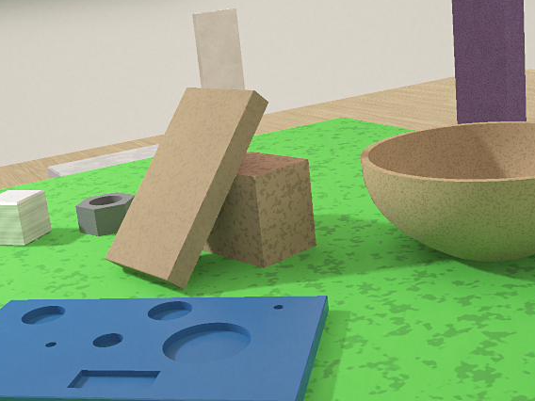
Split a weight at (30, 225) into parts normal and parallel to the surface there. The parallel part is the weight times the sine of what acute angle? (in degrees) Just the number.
90
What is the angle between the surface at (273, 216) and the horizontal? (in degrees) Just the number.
90
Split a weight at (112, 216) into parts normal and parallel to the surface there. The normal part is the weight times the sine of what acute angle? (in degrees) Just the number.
0
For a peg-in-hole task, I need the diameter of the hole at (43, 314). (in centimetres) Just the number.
2.3
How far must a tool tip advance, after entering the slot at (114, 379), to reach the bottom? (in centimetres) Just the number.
0.3
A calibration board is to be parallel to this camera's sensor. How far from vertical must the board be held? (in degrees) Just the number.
16
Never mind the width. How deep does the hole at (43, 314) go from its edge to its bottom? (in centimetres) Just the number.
0.5
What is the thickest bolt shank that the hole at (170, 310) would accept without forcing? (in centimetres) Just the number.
2.3
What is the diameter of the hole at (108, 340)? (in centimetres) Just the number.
1.5
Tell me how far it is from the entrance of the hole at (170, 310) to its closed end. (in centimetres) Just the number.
0.5
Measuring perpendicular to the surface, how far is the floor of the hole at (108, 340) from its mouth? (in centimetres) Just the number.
0.5
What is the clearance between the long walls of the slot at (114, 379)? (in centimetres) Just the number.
1.5
